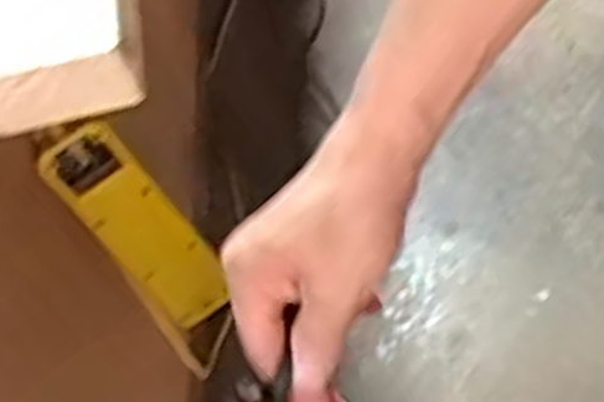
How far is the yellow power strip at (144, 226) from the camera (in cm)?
84.2
